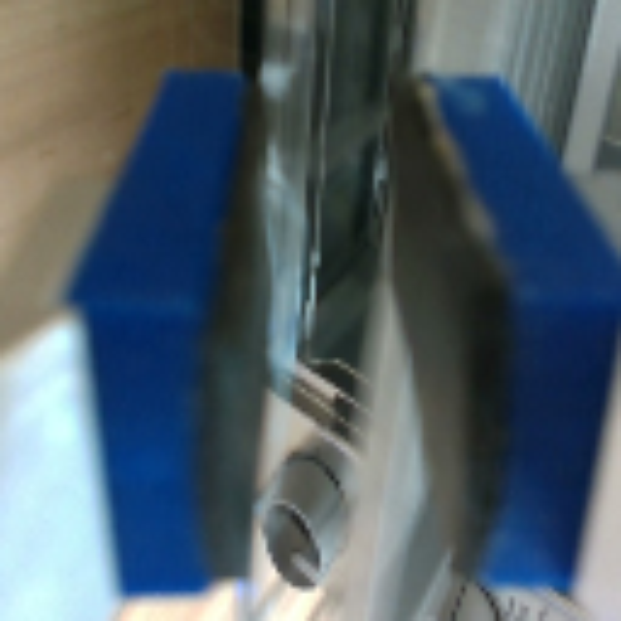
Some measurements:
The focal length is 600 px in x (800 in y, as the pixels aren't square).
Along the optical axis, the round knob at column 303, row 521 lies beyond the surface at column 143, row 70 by 6.0 cm.
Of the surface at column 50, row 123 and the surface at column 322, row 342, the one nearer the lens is the surface at column 50, row 123.
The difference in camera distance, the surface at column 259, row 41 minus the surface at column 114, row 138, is 4.1 cm.
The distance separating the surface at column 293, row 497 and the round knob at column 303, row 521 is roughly 0.8 cm.
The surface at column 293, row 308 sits 26.6 cm from the camera.
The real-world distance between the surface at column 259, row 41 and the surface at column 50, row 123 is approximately 8.7 cm.
